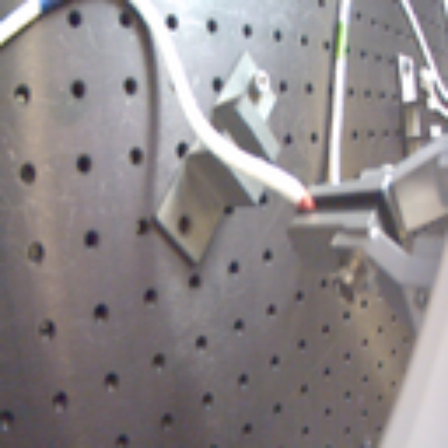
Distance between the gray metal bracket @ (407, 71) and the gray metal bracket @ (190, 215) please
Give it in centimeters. 25 cm
